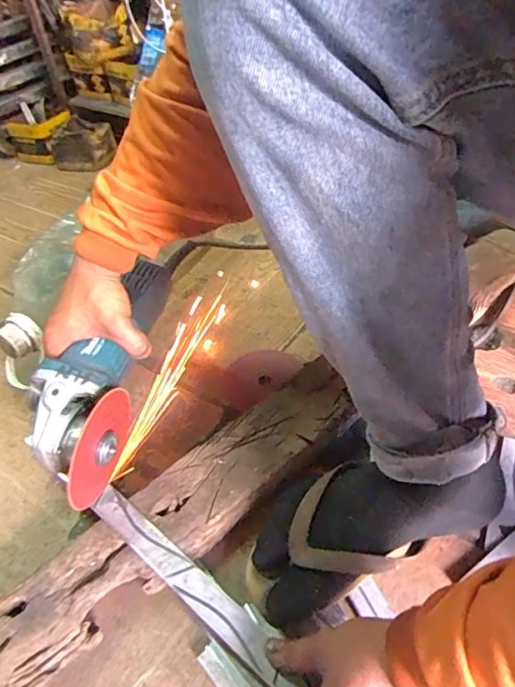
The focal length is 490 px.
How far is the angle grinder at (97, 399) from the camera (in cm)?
48.0
